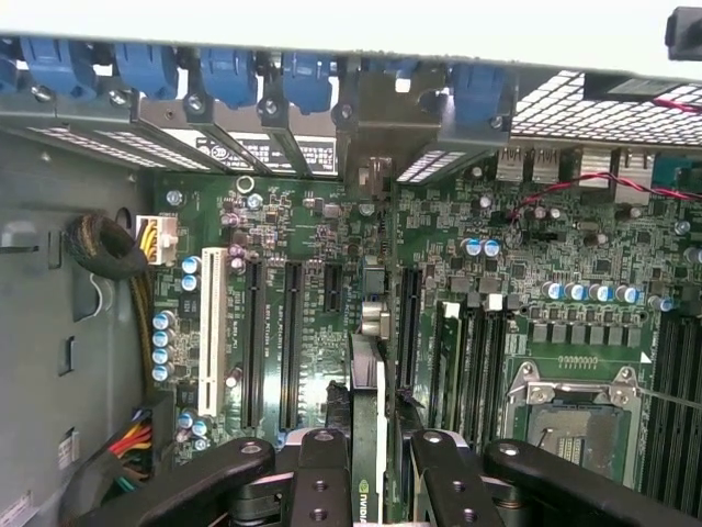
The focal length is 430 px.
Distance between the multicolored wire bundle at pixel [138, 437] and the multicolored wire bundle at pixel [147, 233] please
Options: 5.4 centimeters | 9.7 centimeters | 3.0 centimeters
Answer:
9.7 centimeters
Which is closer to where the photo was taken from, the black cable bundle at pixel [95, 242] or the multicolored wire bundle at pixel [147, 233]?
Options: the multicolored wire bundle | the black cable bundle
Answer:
the black cable bundle
